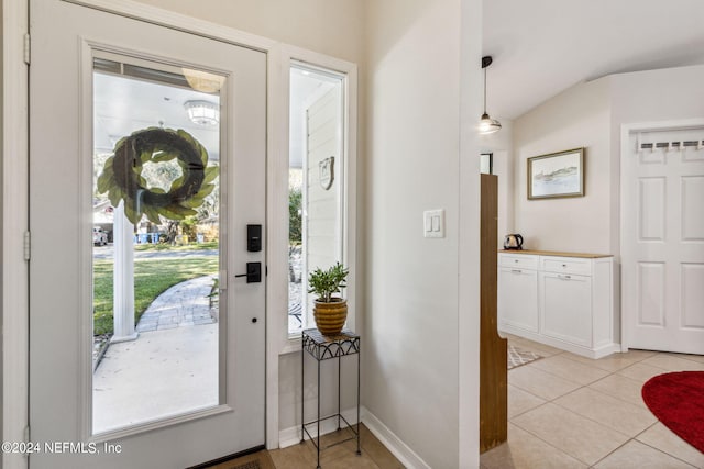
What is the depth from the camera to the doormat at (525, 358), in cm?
306.1
